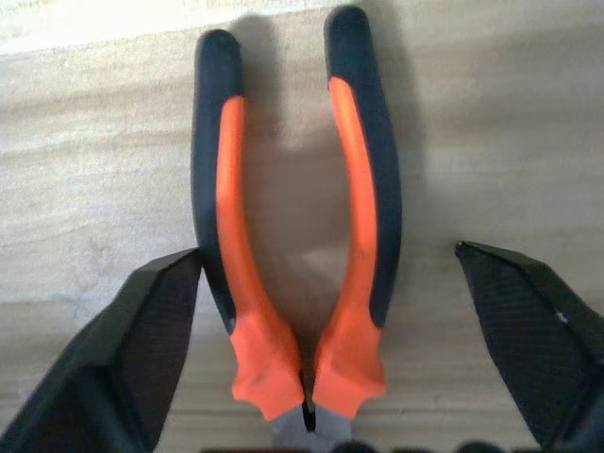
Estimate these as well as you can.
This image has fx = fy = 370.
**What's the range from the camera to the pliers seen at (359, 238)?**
9 cm.

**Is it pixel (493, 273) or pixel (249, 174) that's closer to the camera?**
Pixel (493, 273).

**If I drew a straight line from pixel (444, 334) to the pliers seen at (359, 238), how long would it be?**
4 cm.

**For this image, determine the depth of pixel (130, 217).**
11 cm.

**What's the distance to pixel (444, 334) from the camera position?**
11 cm.

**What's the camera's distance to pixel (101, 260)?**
11 cm.

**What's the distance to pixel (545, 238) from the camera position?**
10 cm.

